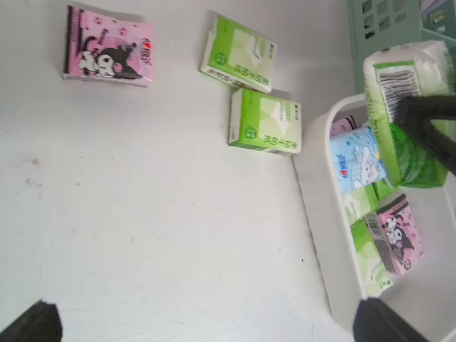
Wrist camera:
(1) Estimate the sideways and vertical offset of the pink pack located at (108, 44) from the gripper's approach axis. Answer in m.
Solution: left by 0.084 / up by 0.034
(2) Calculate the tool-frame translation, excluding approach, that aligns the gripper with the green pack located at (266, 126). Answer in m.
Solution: right by 0.057 / down by 0.044
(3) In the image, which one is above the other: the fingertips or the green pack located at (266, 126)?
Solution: the green pack located at (266, 126)
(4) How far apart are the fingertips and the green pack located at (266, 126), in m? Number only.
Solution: 0.233
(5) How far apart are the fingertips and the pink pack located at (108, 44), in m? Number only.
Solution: 0.222
